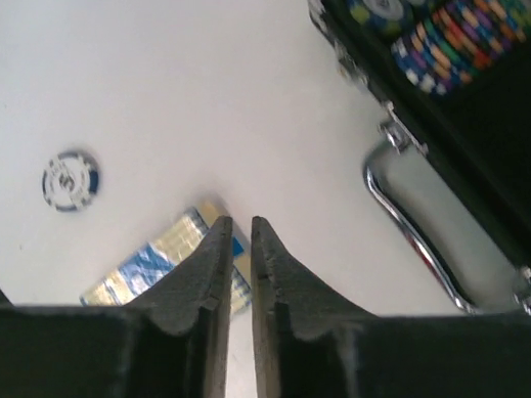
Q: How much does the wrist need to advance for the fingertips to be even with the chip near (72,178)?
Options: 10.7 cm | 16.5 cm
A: 10.7 cm
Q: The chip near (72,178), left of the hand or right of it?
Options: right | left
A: left
